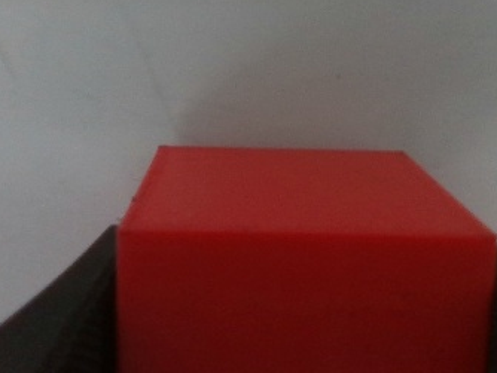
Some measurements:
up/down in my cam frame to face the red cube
Up.
